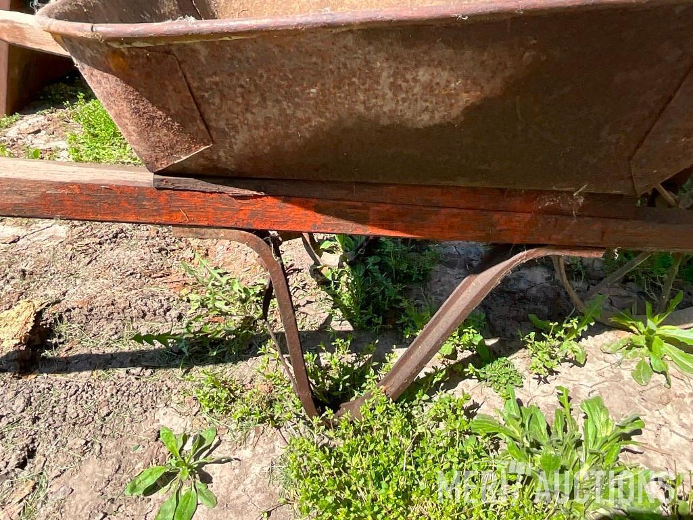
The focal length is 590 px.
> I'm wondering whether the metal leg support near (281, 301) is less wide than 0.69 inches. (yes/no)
no
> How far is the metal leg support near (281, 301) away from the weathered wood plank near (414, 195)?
8.1 inches
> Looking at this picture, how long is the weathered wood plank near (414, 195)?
21.3 inches
